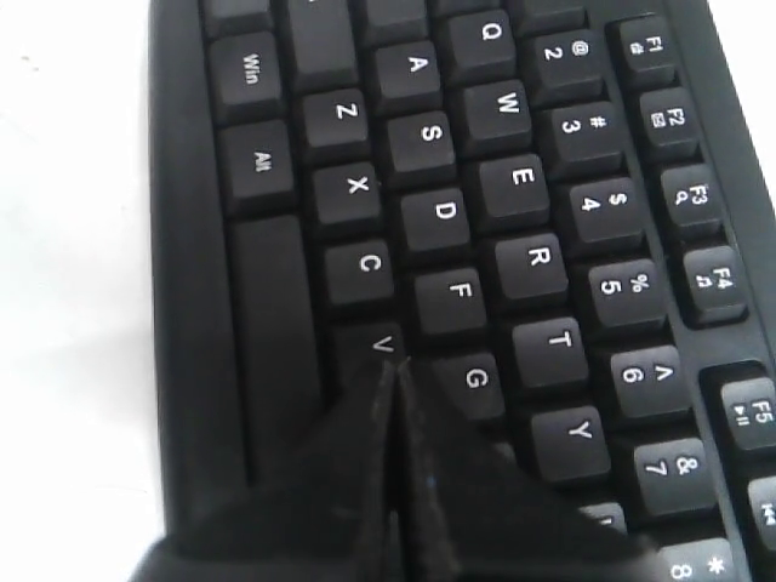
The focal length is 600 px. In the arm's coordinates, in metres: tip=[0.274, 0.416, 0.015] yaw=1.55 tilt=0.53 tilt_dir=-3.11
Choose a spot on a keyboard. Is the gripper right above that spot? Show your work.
Keyboard: pixel (523, 182)
Where the gripper would land: (394, 431)
Gap right in the picture: about 0.028 m
Gap up in the picture: about 0.056 m
Picture right, in the arm's axes = (cos(yaw), sin(yaw)) = (cos(1.55), sin(1.55)) = (0.021, 1.000)
Picture up, in the arm's axes = (-sin(yaw), cos(yaw)) = (-1.000, 0.021)
Move = gap right * picture right + gap up * picture up = 0.028 * (0.021, 1.000) + 0.056 * (-1.000, 0.021) = (-0.055, 0.029) m
New position = tip + move = (0.274, 0.416) + (-0.055, 0.029) = (0.219, 0.445) m
Distance to move = sqrt((-0.055)^2 + 0.029^2) = 0.062 m
Lined up (within 0.02 m)? 0.062 >= 0.02, so no
